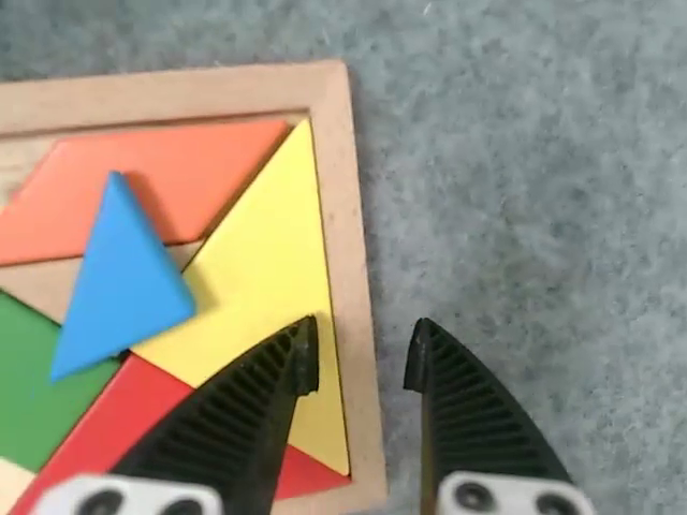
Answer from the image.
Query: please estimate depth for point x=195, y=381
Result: 12 cm
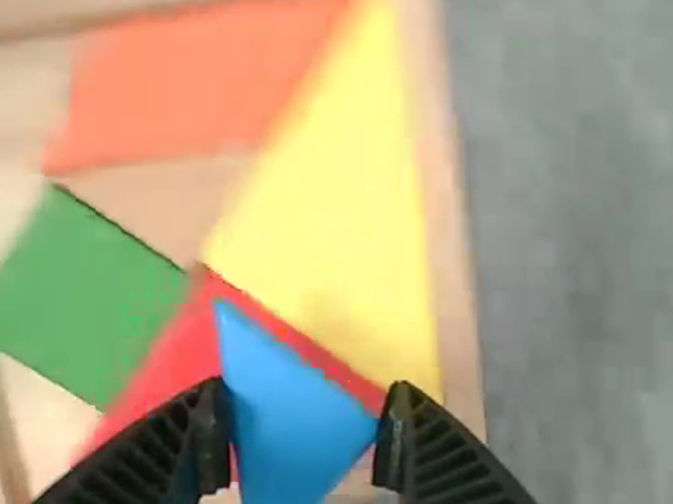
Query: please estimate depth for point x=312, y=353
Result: 16 cm
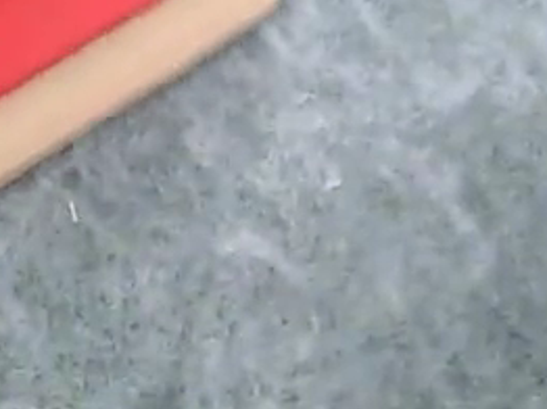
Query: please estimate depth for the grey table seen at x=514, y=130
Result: 17 cm
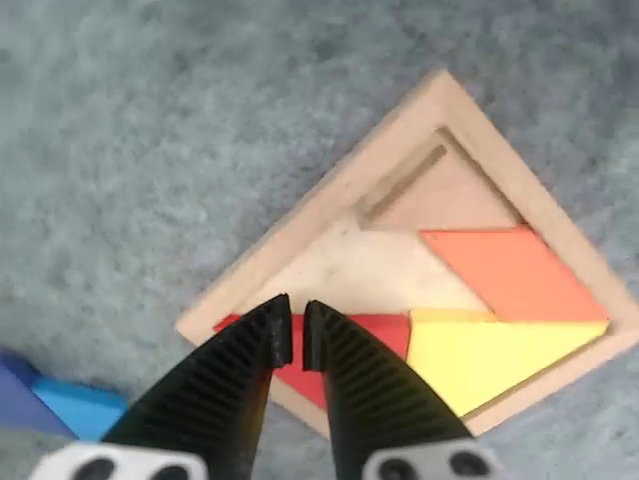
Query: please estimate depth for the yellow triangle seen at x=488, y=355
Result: 17 cm
